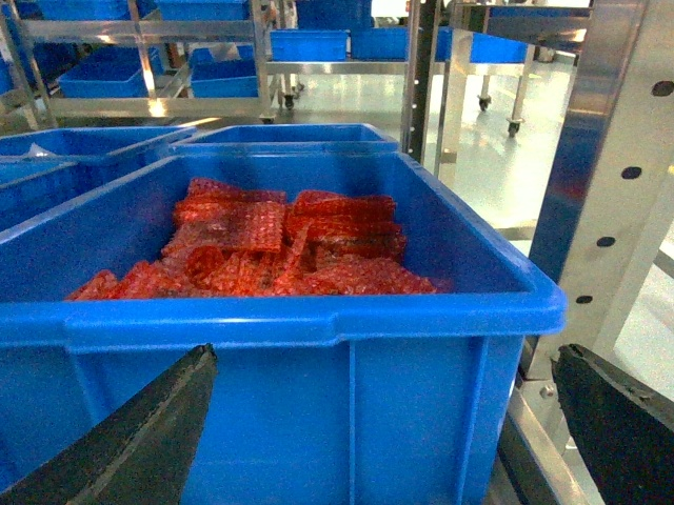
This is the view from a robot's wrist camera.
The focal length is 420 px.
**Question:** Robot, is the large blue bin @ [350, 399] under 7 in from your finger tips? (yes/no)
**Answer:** yes

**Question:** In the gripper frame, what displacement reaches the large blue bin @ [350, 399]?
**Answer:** left by 0.3 in, down by 4.0 in, forward by 3.0 in

